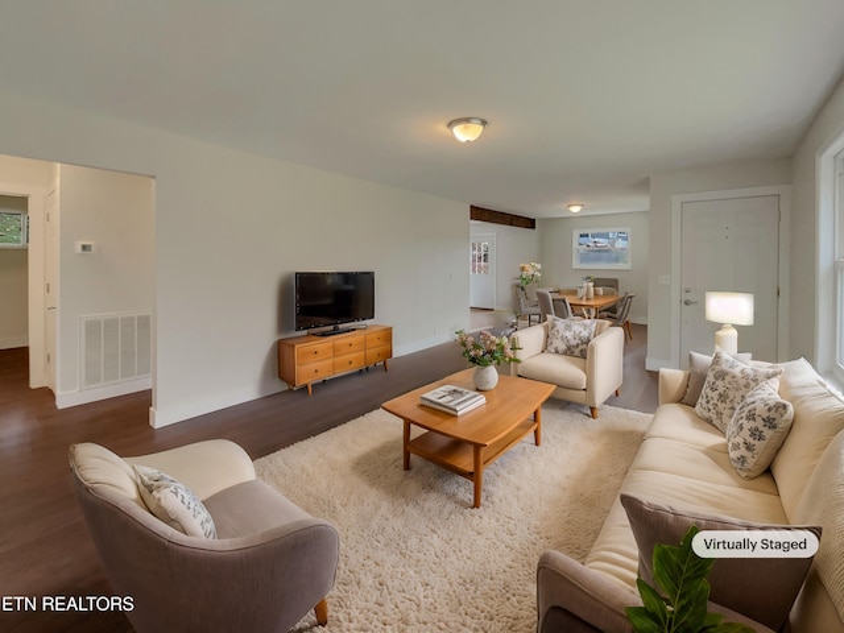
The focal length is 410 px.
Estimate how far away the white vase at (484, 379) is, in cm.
296.1
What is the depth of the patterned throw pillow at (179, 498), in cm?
125.5
